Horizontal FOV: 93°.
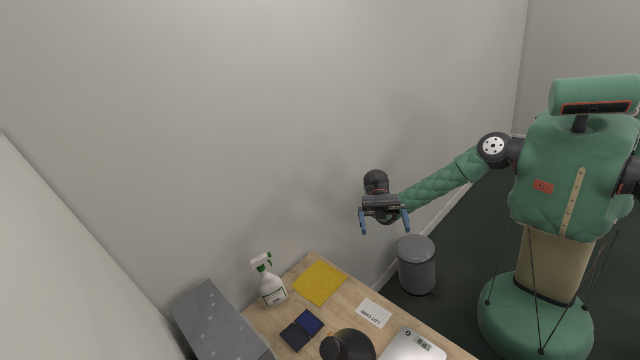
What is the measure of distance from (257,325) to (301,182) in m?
0.632

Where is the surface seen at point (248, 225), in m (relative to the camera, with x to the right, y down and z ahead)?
(-0.297, 0.189, 1.272)

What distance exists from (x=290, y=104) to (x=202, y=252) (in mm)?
672

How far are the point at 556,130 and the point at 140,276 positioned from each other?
1496 millimetres

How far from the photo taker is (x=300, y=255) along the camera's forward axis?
154.4 centimetres

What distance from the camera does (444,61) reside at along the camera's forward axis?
196.9cm

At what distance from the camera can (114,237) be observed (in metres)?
0.939

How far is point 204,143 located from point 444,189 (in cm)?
99.7

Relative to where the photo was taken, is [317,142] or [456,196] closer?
[317,142]

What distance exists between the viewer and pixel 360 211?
2.979 ft

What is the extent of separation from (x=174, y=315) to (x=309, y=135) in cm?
85.7

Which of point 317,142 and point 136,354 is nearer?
point 136,354

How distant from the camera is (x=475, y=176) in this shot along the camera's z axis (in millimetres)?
1284

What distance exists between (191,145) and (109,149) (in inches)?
9.02

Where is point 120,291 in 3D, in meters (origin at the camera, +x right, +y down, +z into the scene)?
(-0.478, 0.267, 0.734)

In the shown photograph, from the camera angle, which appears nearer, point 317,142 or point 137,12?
point 137,12

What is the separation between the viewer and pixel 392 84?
5.469ft

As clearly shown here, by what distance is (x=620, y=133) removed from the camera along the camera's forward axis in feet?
3.131

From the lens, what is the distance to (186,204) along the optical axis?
1065mm

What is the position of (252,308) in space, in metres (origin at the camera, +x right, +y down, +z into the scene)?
(-0.296, 0.563, 1.343)

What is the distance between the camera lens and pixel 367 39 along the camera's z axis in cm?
144.2

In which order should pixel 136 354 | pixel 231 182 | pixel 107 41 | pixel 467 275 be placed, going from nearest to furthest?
1. pixel 136 354
2. pixel 107 41
3. pixel 231 182
4. pixel 467 275

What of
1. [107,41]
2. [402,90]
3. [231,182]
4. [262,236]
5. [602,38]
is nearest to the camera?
[107,41]
